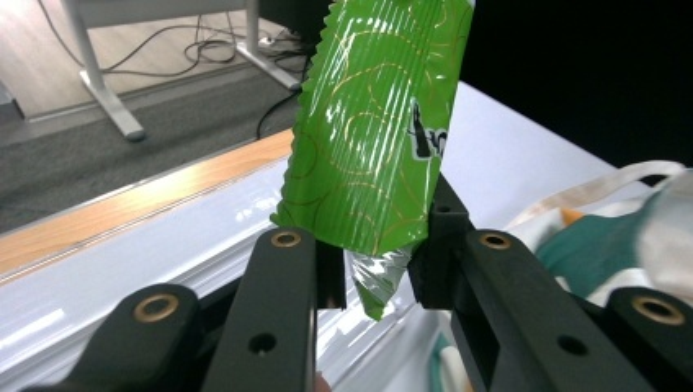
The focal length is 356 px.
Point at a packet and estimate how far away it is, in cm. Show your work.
Position in the image: (376, 129)
Opposite edges: (294, 129), (440, 164)
Span in the image = sqrt((440 - 294)**2 + (164 - 129)**2) = 150 px
True span ~ 3.9 cm
Distance = focal length * true span / span in the image = 356 * 3.9 / 150 = 9.3 cm
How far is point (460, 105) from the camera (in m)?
0.581
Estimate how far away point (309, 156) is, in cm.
9.2
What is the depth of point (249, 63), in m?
1.880
